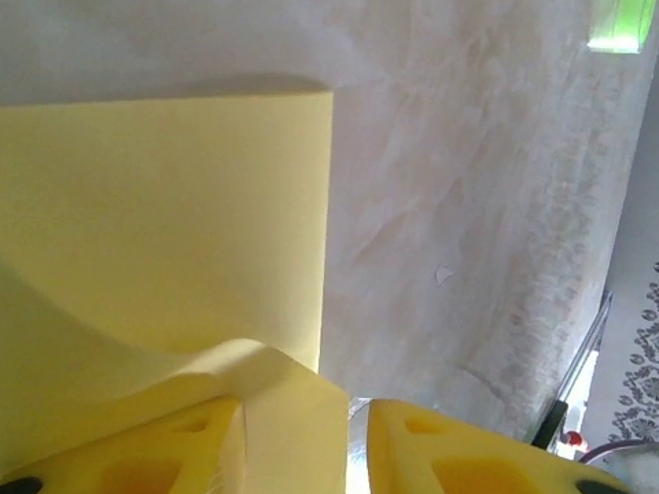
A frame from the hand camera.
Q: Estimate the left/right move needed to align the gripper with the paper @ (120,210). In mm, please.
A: 24 mm left
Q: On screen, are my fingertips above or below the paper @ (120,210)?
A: below
